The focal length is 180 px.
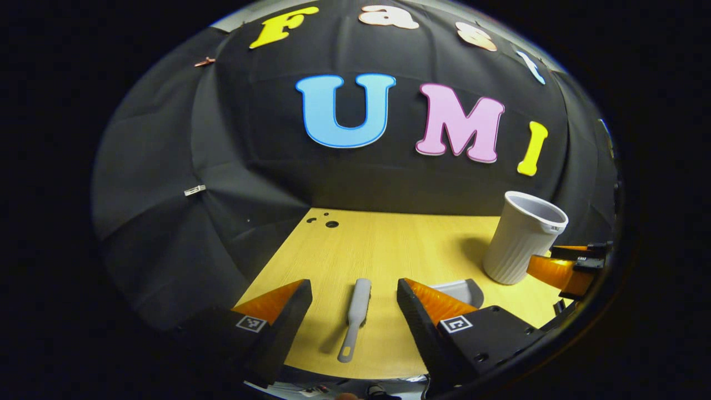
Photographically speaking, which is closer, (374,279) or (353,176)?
(374,279)

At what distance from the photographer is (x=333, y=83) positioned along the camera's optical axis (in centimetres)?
46.1

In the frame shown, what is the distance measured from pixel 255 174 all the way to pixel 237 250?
15.78 inches

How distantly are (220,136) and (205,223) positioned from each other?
16.55 inches

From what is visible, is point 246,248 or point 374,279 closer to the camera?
point 374,279

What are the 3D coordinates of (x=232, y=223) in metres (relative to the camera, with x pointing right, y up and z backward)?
(-0.540, -0.098, -0.645)

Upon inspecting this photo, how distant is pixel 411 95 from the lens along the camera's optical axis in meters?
0.47

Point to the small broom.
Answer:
(355, 316)

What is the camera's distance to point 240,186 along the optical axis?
2.129 ft

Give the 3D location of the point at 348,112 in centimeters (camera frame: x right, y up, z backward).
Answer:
(-2.4, 34.2, -51.9)

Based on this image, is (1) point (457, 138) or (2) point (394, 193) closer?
(1) point (457, 138)

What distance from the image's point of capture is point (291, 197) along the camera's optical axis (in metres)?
0.73

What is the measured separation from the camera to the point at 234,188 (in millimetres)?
633

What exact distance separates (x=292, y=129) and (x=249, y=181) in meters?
0.32

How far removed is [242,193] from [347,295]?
619 millimetres

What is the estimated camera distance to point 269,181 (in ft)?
2.25

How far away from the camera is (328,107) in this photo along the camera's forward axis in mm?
509

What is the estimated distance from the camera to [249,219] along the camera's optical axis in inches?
27.72
